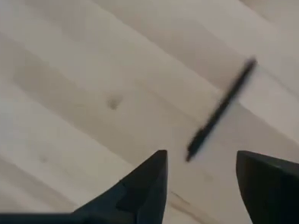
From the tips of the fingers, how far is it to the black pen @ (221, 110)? 195 mm.
